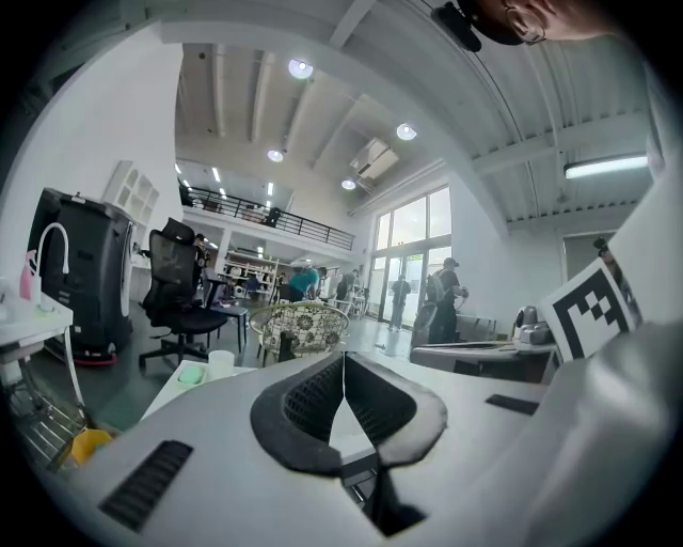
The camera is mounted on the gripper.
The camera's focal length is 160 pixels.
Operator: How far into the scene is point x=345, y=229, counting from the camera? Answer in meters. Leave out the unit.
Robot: 6.72
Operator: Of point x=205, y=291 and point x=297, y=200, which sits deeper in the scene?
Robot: point x=297, y=200
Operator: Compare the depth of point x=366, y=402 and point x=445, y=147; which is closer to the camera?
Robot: point x=366, y=402
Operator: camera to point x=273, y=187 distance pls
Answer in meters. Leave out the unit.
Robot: 5.27
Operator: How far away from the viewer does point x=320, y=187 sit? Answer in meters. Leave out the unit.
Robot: 5.89
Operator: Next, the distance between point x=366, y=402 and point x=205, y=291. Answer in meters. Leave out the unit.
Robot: 1.67
